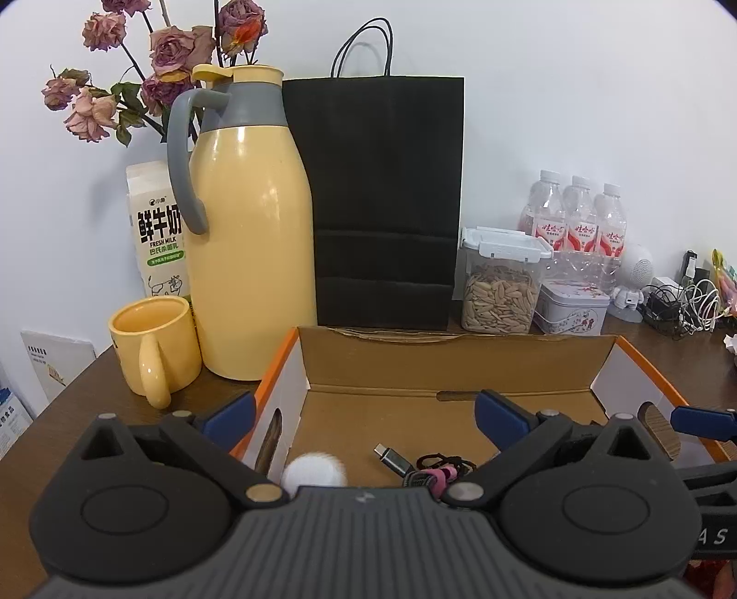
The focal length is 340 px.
Prompt: Depth reading at pixel x=401, y=314? Reply in plain English.
Response: I'd say 0.46 m.

Prompt: How far is pixel x=439, y=357 from me, looking through this camera? Reply in plain English.
Response: That's 0.31 m.

Prompt: From where this photo was taken, how far away is pixel x=281, y=211? Reply in plain English.
Response: Estimated at 0.30 m.

Prompt: Compare the depth of pixel x=103, y=290 and pixel x=185, y=287; which is closer to the camera? Reply in plain English.
Response: Pixel x=185, y=287, by the look of it.

Prompt: which one closer to camera, pixel x=266, y=304 or pixel x=237, y=125? Reply in plain English.
Response: It looks like pixel x=237, y=125 is nearer.

Prompt: Pixel x=439, y=357 from pixel x=401, y=314, distance? Reply in plain English.
Response: About 0.15 m.

Prompt: distance pixel x=185, y=287 and pixel x=103, y=290
Reply in plain English.
Response: Estimated: 0.39 m.

Prompt: How distant is pixel x=281, y=211 from pixel x=266, y=304? Reply in plain English.
Response: approx 0.09 m

